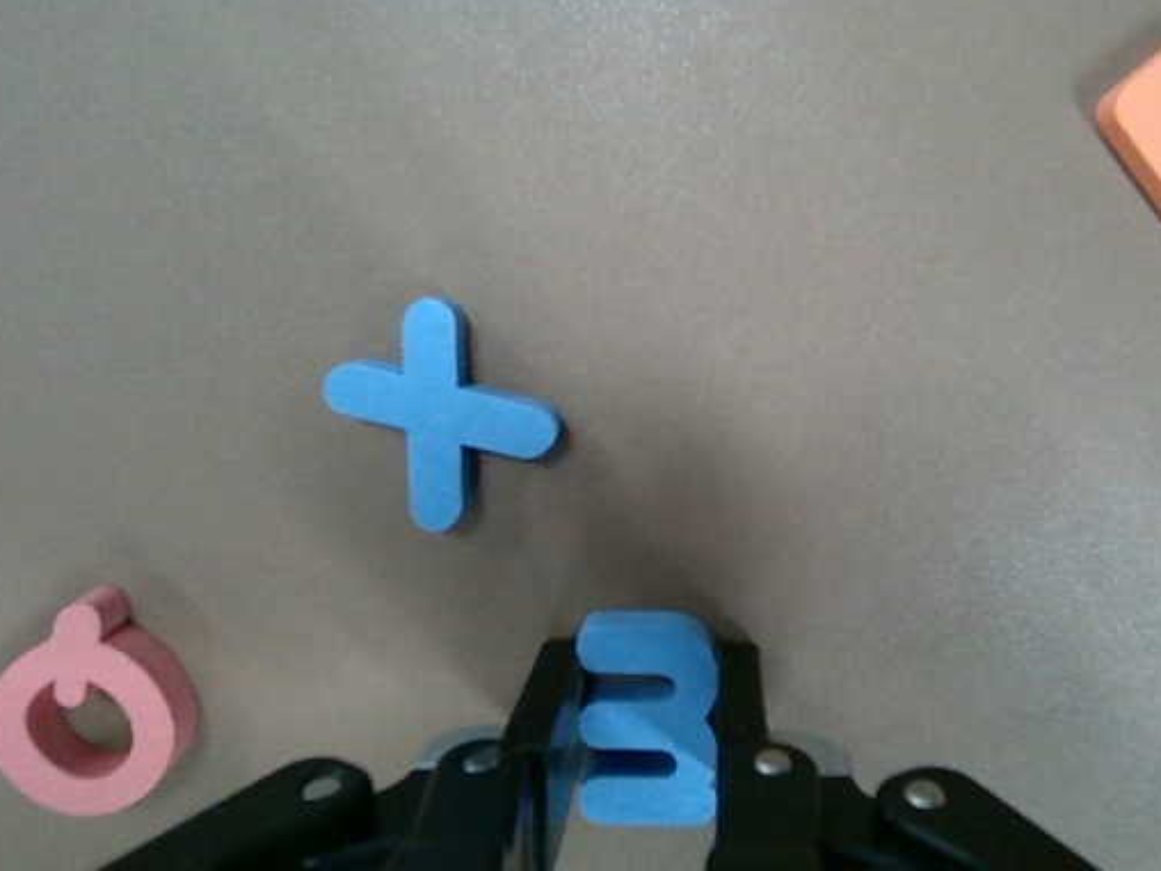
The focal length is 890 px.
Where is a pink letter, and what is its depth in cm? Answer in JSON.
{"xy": [87, 702], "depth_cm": 15.8}
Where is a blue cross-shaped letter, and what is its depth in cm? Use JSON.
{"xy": [437, 412], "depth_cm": 14.3}
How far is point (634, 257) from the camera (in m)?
0.147
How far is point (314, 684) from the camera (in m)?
0.158
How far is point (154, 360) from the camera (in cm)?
15.0
